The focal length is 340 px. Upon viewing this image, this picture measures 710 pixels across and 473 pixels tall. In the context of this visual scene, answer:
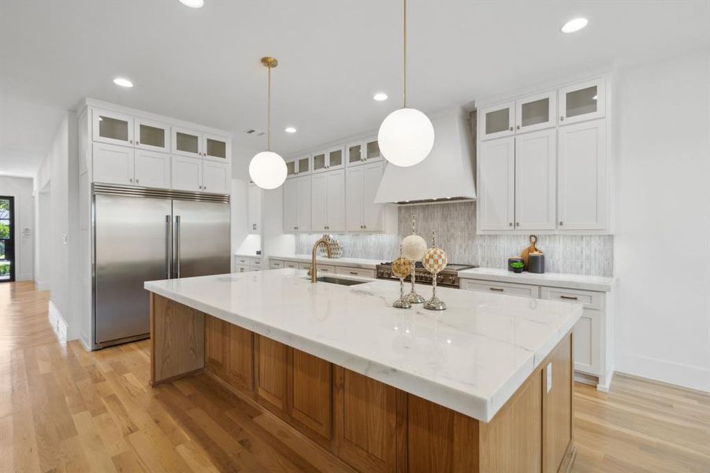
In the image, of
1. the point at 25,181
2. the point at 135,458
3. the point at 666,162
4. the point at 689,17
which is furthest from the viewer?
the point at 25,181

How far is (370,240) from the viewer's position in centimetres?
518

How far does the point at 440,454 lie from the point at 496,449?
22cm

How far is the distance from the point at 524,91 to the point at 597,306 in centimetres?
203

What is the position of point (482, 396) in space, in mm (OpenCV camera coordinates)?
(293, 368, 783)

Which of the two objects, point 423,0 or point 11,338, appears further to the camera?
point 11,338

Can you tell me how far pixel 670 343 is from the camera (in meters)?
2.83

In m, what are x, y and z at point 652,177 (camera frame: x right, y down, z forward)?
(2.55, -0.50, 2.92)

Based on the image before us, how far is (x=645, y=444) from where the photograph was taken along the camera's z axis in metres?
2.03

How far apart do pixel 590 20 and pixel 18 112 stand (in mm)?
5669

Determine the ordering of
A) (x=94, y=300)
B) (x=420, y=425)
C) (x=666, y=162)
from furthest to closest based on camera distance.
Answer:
(x=94, y=300)
(x=666, y=162)
(x=420, y=425)

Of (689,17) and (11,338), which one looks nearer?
(689,17)

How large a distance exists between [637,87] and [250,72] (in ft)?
11.1

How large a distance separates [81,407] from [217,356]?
0.93 m

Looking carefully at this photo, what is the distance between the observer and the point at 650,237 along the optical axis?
115 inches

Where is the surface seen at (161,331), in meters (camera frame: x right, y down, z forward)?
(-1.54, 0.76, 2.72)

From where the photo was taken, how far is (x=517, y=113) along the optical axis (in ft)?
10.9

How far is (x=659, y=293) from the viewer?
2.89 metres

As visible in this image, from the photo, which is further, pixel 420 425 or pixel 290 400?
pixel 290 400

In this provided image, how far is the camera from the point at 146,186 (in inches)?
157

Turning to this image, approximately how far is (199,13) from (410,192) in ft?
8.46

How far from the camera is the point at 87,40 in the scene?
8.11ft

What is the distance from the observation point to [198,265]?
443 centimetres
